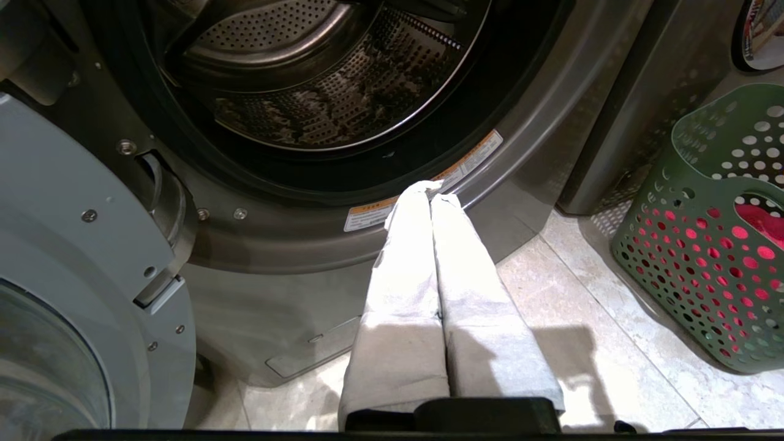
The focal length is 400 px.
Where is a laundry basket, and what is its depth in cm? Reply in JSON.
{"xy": [698, 242], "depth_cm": 61.1}
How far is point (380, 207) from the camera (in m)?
0.511
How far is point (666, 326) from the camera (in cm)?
73.6
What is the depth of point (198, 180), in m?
0.347
